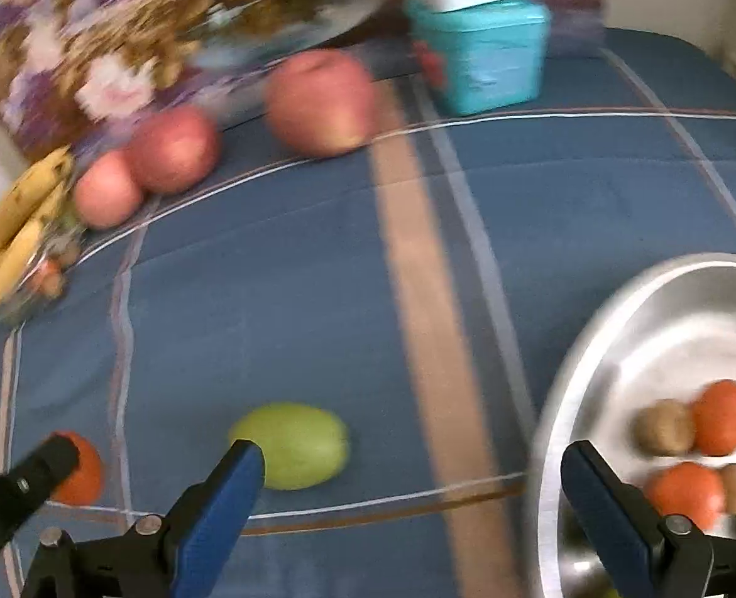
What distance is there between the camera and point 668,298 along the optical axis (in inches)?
5.52

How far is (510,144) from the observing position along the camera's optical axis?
0.748ft

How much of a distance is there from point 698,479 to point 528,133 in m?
0.229

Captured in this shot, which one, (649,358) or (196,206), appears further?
(196,206)

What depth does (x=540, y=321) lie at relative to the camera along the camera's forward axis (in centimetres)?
17.1

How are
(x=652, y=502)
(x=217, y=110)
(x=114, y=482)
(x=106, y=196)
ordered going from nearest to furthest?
(x=652, y=502), (x=114, y=482), (x=106, y=196), (x=217, y=110)

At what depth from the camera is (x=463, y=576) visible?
0.429ft

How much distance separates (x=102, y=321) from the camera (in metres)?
0.247

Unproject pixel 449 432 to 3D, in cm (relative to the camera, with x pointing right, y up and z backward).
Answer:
(3.6, -5.9, -16.1)

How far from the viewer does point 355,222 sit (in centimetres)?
22.0

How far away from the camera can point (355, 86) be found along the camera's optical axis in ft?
0.719

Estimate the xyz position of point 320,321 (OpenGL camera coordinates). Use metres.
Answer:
(-0.025, -0.012, -0.198)

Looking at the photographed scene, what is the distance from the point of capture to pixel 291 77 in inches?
8.50

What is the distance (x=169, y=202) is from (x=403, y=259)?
8.31 inches

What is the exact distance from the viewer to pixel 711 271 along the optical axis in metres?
0.134

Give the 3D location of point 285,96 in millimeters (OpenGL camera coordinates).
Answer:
(-55, 129, -218)

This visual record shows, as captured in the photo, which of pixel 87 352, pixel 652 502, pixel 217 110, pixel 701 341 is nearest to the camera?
pixel 652 502

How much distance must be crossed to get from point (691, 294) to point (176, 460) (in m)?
0.287

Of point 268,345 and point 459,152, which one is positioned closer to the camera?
point 268,345

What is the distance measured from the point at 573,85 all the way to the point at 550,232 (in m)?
0.170

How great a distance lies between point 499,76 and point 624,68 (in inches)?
6.55

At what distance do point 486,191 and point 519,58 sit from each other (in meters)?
0.108
